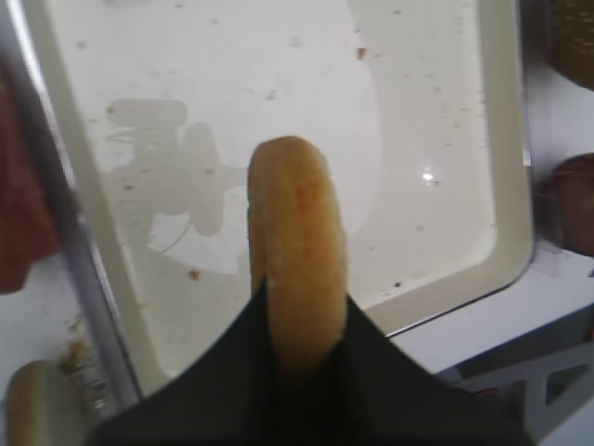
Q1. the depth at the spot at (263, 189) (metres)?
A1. 0.091 meters

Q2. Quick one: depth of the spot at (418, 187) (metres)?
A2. 0.291 meters

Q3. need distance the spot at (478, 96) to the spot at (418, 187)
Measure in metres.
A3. 0.069 meters

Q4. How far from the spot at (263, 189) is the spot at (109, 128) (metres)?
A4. 0.170 meters

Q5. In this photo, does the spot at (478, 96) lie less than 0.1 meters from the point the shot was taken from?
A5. No

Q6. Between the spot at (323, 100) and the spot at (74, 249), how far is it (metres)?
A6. 0.157 meters

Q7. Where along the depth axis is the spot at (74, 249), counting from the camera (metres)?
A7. 0.239 meters

